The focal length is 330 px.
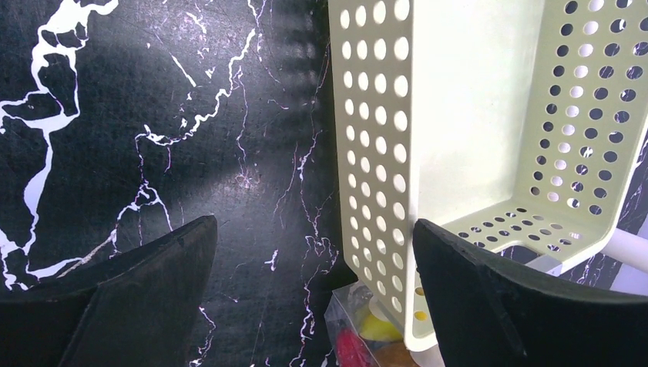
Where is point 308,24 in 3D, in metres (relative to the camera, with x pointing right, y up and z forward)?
(-0.009, 0.088, 0.185)

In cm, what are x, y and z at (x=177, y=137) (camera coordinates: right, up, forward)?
(-7.6, 2.4, 17.2)

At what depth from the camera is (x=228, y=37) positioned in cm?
16.8

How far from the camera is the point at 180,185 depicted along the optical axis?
18.0cm

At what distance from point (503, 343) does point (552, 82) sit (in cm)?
26.7

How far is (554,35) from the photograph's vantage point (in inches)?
10.28

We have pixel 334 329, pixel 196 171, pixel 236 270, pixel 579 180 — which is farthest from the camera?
pixel 579 180

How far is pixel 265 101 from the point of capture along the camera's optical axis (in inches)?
7.37

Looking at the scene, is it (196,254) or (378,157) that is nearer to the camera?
(196,254)

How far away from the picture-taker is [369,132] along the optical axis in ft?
0.556

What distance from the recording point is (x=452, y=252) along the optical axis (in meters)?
0.108

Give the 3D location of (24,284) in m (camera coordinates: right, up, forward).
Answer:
(-0.148, -0.050, 0.159)

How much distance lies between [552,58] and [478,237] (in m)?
0.154

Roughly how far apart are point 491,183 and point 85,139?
0.306 m

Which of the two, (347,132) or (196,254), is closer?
(196,254)

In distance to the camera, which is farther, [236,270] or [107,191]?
[236,270]

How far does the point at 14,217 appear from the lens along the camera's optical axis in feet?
0.490

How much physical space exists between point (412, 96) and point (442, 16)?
5.01 inches

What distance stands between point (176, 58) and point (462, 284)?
0.518 ft

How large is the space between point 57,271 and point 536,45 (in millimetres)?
364

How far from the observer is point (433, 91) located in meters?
0.241

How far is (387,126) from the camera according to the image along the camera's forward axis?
0.154 metres

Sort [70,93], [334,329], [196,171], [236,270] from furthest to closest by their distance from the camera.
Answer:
[334,329], [236,270], [196,171], [70,93]
